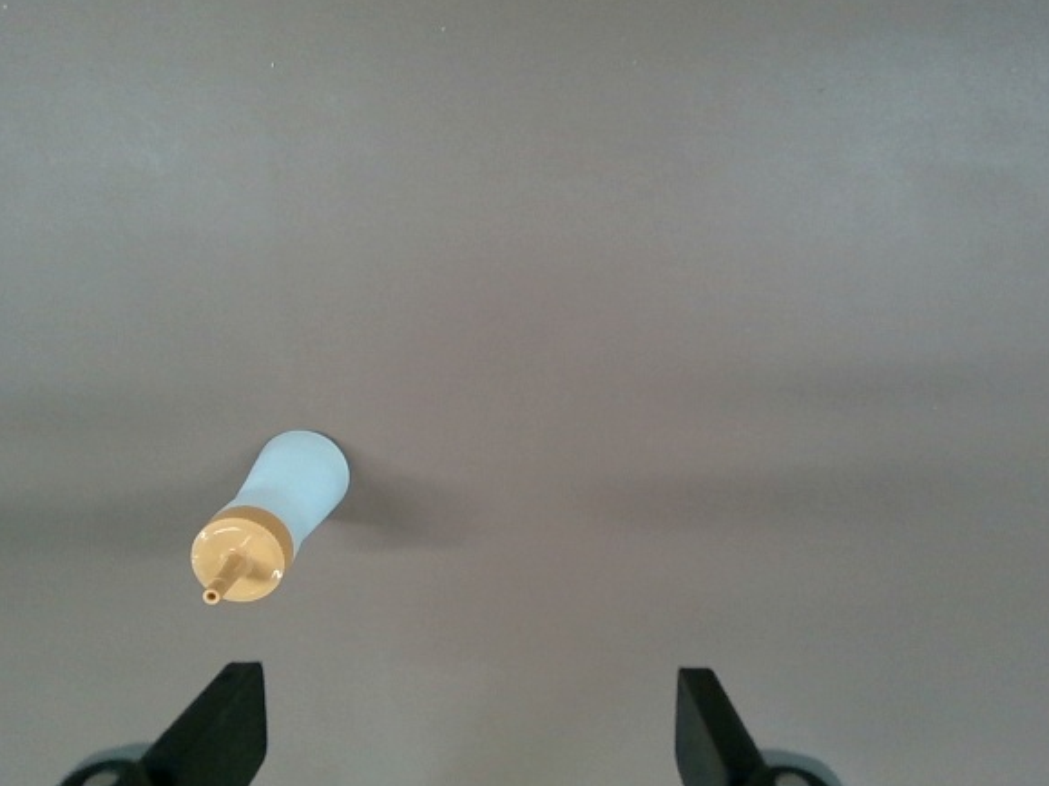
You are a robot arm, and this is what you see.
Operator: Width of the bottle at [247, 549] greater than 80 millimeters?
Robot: no
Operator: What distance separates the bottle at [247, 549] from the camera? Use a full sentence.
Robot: The camera's distance to the bottle at [247, 549] comes out to 392 millimeters.
